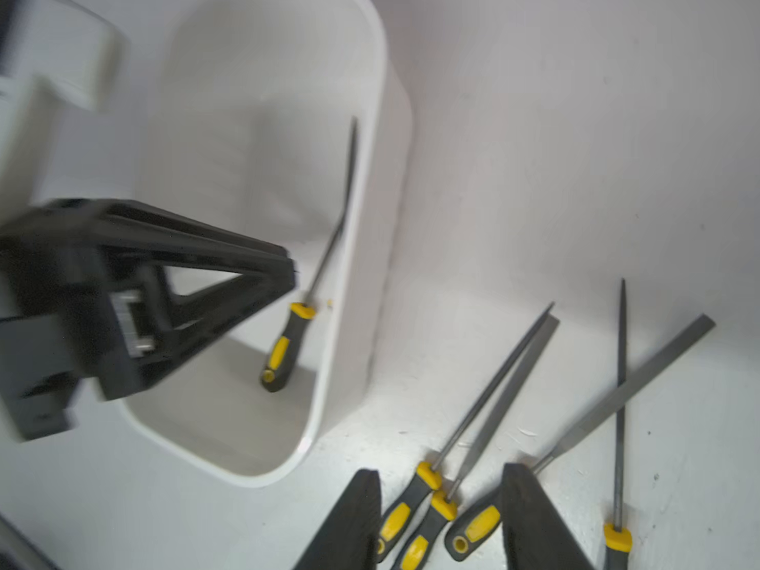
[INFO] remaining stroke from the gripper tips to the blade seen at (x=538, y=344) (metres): 0.096
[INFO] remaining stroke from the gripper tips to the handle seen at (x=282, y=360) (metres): 0.122
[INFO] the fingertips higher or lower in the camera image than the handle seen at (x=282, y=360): lower
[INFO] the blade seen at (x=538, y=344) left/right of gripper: right
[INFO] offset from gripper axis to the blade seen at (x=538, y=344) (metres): right 0.067 and down 0.029
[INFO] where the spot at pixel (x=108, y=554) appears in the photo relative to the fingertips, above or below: below
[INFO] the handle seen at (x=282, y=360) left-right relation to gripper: left
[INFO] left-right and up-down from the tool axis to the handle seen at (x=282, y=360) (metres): left 0.091 and down 0.061
